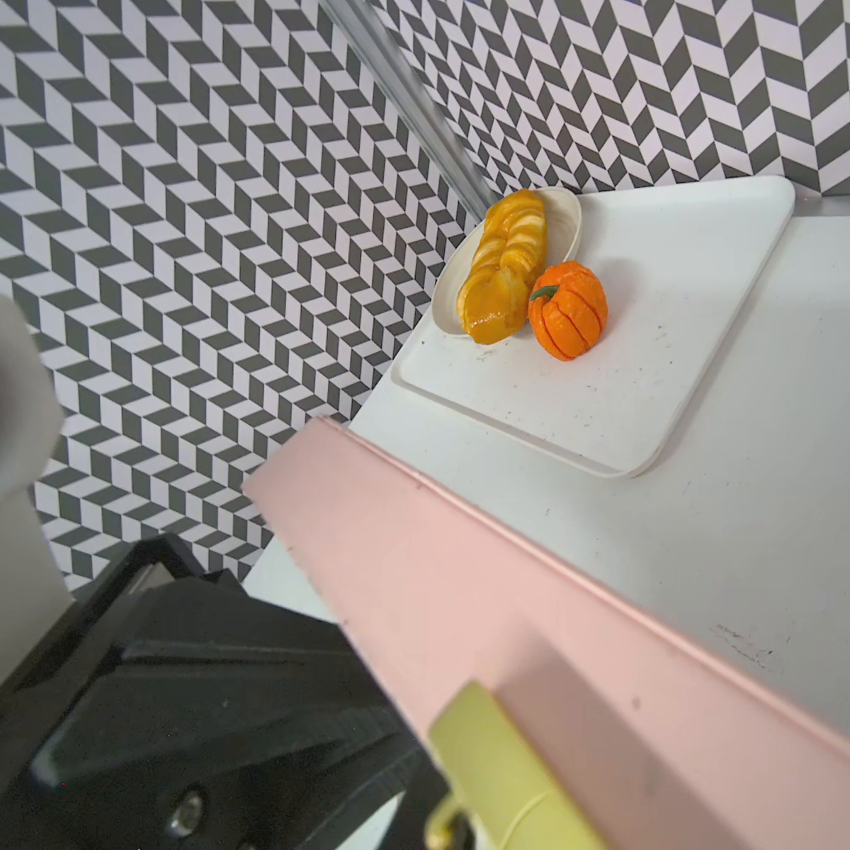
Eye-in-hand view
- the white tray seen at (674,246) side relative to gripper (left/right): right
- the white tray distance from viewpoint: 40 cm
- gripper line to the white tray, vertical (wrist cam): 4 cm up
